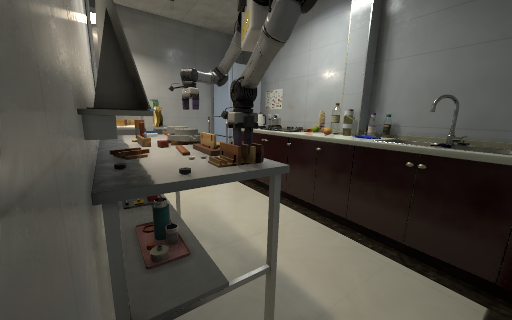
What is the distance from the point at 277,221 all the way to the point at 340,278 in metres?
0.856

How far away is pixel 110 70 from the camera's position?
512 millimetres

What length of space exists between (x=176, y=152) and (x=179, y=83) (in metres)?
2.938

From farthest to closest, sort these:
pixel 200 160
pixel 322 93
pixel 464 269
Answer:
1. pixel 322 93
2. pixel 464 269
3. pixel 200 160

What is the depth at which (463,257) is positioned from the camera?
126.8 centimetres

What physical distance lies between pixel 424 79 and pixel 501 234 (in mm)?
1281

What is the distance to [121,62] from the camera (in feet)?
1.711

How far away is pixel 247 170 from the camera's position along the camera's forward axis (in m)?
0.662

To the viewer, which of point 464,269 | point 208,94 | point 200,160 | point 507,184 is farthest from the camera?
point 208,94

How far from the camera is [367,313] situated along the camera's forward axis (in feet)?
3.561

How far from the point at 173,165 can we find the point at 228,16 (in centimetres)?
322.6

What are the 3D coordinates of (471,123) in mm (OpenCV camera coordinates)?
(1618, -274, 1604)

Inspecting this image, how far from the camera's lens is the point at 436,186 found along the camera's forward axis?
134.2 centimetres

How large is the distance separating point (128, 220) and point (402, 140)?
2.131 meters

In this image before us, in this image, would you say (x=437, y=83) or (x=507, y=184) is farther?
(x=437, y=83)

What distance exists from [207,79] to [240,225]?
4.136 feet

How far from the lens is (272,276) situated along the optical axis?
0.826 meters

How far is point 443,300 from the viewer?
3.862 feet

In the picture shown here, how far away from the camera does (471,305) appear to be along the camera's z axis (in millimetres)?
1150

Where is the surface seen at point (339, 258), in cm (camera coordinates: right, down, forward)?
(59.0, 69.6, 150.9)

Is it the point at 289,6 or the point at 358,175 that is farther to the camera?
the point at 358,175

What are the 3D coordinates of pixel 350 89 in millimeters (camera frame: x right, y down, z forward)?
(975, -727, 2204)
